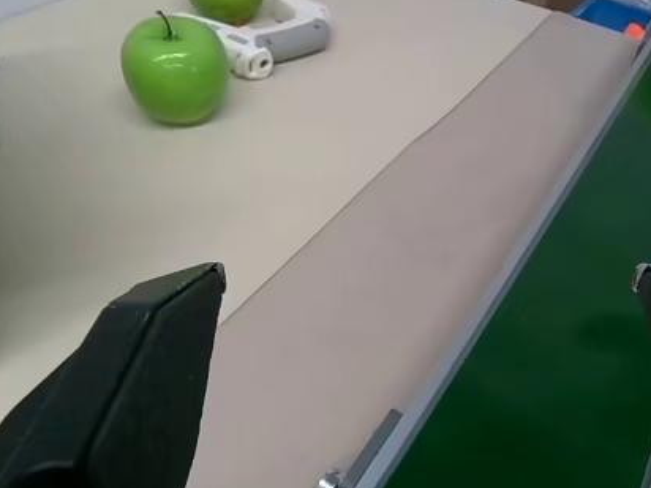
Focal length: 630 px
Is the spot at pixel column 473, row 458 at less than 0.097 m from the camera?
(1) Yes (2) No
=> (2) No
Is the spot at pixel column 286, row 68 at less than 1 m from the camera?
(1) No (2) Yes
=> (2) Yes
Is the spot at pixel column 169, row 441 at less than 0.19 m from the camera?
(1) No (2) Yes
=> (2) Yes
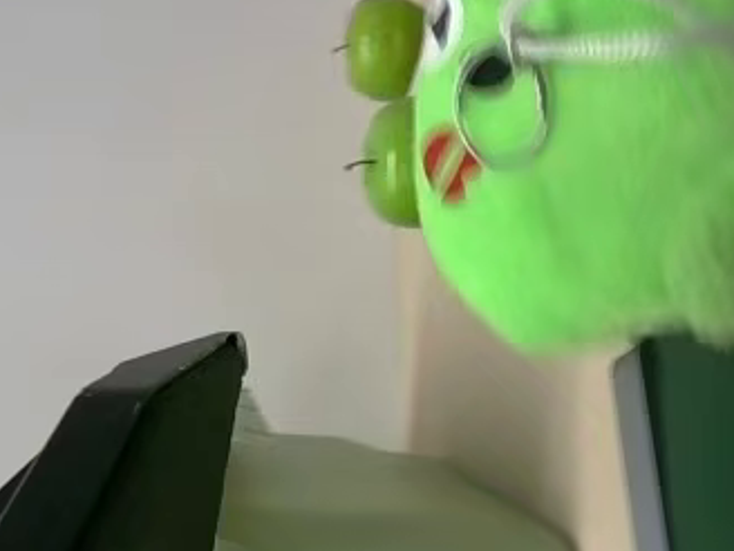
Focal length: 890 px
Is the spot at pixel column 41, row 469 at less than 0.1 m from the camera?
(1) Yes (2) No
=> (1) Yes
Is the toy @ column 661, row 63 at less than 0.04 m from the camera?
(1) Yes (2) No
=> (2) No
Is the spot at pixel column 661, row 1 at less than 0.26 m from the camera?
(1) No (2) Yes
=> (2) Yes
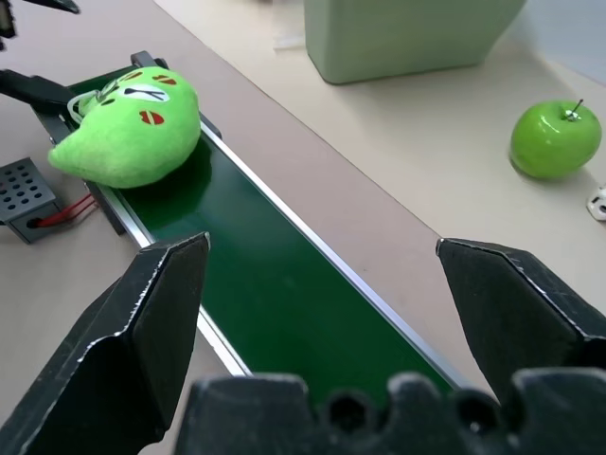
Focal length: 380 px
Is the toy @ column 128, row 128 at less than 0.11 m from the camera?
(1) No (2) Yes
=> (1) No
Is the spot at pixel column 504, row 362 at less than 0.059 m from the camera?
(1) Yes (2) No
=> (2) No
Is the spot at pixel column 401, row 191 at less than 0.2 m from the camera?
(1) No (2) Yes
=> (1) No
